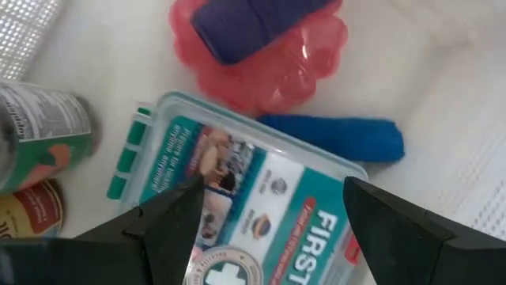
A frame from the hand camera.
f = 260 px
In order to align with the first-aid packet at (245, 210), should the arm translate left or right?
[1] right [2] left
[2]

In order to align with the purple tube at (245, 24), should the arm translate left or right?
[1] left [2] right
[1]

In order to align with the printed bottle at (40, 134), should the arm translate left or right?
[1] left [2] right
[1]

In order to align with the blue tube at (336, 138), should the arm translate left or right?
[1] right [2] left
[1]

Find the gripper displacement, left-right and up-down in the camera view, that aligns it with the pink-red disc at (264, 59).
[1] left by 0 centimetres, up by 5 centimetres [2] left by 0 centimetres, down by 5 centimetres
[1]

